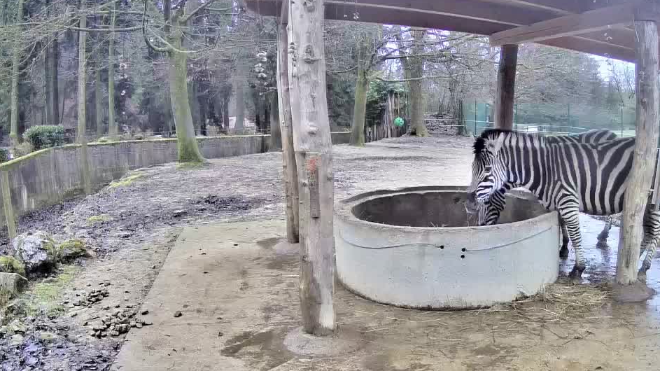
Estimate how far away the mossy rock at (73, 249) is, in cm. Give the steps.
Edges: (58, 251), (88, 251)
Real span ~ 36.3 cm
Apparent span = 88 - 58 = 30 px
Focal length ~ 600 px
Depth = focal length * real span / apparent span = 600 * 36.3 / 30 = 726.0 cm
